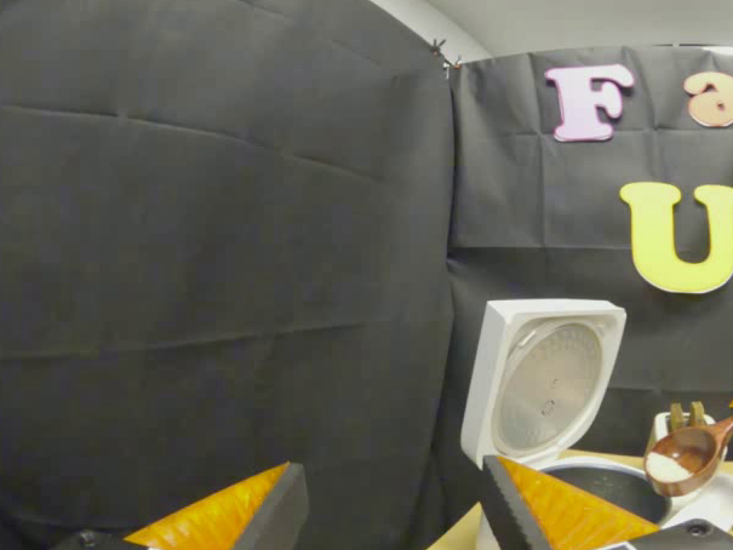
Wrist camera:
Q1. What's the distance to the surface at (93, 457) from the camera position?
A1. The camera is separated from the surface at (93, 457) by 0.438 m.

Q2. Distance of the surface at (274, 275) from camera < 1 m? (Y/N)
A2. Y

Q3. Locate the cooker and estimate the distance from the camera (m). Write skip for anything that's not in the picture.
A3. (584, 480), 0.455 m

